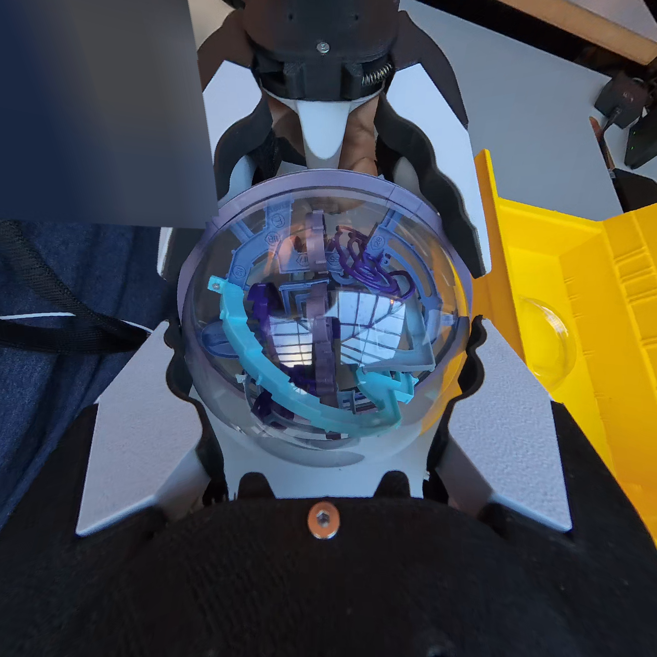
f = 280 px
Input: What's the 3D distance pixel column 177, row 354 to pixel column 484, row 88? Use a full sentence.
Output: The estimated distance from pixel column 484, row 88 to pixel column 177, row 354 is 0.602 m.
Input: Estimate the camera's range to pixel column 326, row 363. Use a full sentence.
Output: Looking through the camera, pixel column 326, row 363 is about 0.115 m away.
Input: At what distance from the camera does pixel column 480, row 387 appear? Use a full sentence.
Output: Along the camera's viewing axis, pixel column 480, row 387 is 0.084 m out.
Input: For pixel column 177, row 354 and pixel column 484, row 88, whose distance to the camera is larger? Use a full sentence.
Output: For pixel column 177, row 354 versus pixel column 484, row 88, the deeper object is pixel column 484, row 88.
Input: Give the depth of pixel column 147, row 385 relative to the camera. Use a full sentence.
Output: Looking through the camera, pixel column 147, row 385 is about 0.085 m away.
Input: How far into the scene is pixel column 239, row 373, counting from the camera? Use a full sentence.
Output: In camera coordinates, pixel column 239, row 373 has a depth of 0.122 m.
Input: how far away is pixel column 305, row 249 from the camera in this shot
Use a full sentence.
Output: Judging by eye, pixel column 305, row 249 is 0.119 m from the camera.
